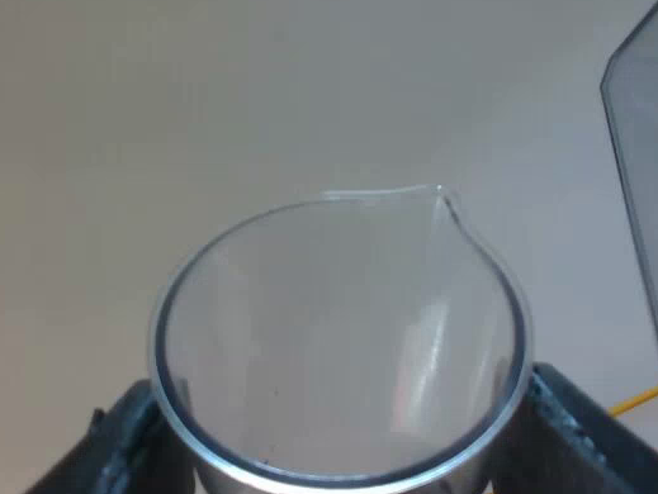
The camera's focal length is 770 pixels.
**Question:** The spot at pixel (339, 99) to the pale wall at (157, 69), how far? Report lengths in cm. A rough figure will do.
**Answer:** About 14cm, straight-line.

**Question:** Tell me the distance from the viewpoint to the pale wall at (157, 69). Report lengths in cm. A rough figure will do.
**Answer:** Close to 60cm.

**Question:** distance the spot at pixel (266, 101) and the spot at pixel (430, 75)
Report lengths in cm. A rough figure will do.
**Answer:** That's roughly 13cm.

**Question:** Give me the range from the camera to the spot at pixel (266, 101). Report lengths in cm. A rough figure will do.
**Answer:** 61cm or so.

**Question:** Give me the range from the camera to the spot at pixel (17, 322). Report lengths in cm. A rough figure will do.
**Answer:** Maybe 57cm.

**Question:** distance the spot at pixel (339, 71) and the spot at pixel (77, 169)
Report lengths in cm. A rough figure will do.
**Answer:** About 22cm, straight-line.

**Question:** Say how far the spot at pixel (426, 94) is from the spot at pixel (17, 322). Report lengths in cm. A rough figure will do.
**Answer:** Around 36cm, point to point.

